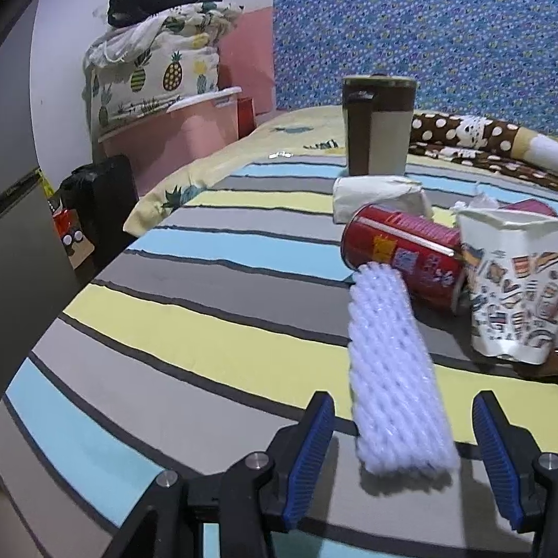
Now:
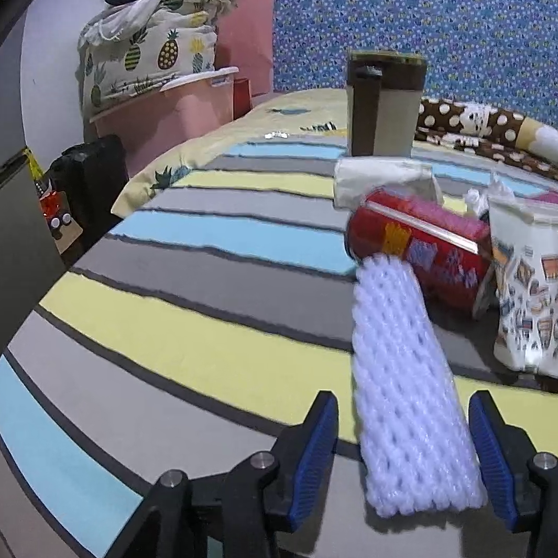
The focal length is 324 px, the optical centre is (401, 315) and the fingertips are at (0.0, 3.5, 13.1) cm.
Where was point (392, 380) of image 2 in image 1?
[381, 361]
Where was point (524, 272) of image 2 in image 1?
[496, 272]
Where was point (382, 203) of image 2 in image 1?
[371, 218]
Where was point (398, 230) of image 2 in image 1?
[385, 241]
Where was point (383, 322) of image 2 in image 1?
[374, 315]
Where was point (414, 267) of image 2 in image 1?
[401, 272]
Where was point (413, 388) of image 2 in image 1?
[398, 369]
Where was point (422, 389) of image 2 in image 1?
[405, 370]
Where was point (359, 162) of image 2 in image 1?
[354, 180]
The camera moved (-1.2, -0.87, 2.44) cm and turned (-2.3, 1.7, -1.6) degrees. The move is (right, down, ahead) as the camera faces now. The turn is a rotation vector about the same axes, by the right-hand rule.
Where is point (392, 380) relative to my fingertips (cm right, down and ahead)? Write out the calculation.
Same point in image 1: (381, 361)
Lens distortion: small
With the camera's turn undone = (381, 361) rotated by (2.3, -1.7, 1.6) degrees = (370, 347)
Parallax in y = 347 - 380 = -33 px
Pixels from centre = 347 - 315 = 32 px
Depth = (focal length * move down - pixels from centre * move ahead) / parallax = (324 * (-0.87) - 32 * 2.44) / (-33) = (-281.88 - 78.08) / (-33) = -359.96 / (-33) = 10.9 cm
Right of the camera = (x - centre x) * depth / focal length = (392 - 401) * 10.9 / 324 = -0.3 cm
Down from the camera = (y - centre y) * depth / focal length = (380 - 315) * 10.9 / 324 = 2.2 cm
Offset = (right, down, depth) - fingertips = (-0.3, 2.2, 10.9) - (0.0, 3.5, 13.1) = (-0.3, -1.3, -2.2) cm
Between the fingers? maybe
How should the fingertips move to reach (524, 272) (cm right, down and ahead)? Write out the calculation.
Same point in image 1: (496, 272)
Lens distortion: too large to triangulate
Depth ≈ 14.1 cm
Right of the camera ≈ 5.7 cm
Down from the camera ≈ -2.0 cm
Offset = (right, down, depth) - fingertips = (5.7, -2.0, 14.1) - (0.0, 3.5, 13.1) = (5.7, -5.5, 1.0) cm
Between the fingers? no
